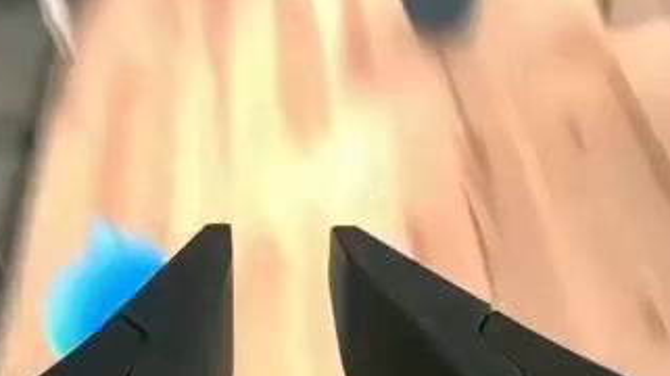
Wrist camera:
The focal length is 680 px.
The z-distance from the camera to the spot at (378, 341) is 89 millimetres.
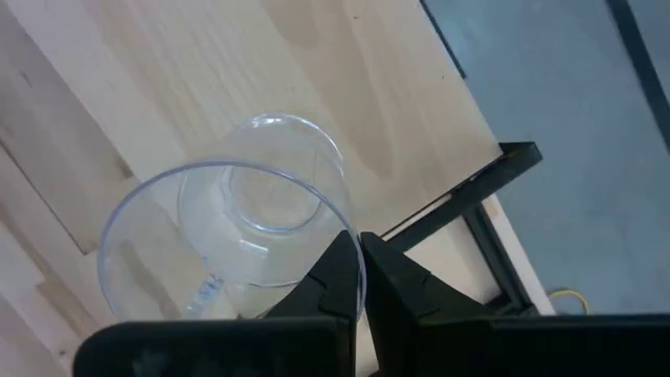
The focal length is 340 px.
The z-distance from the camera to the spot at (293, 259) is 163 millimetres.
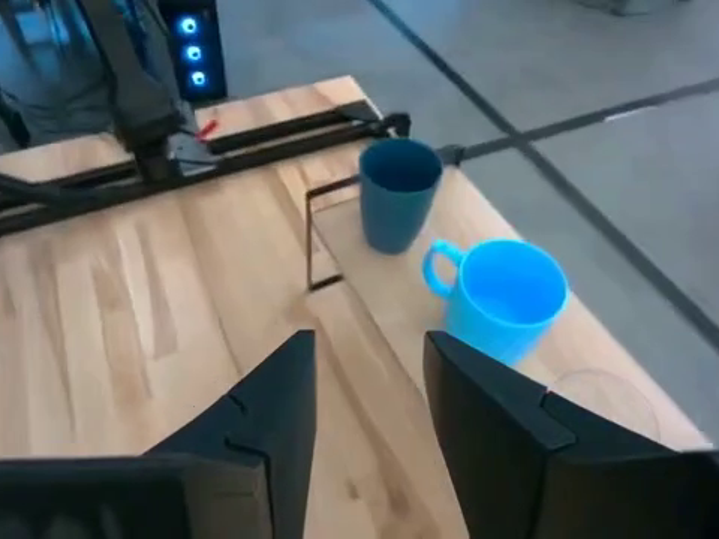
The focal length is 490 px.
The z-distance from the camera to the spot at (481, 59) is 2657 millimetres.
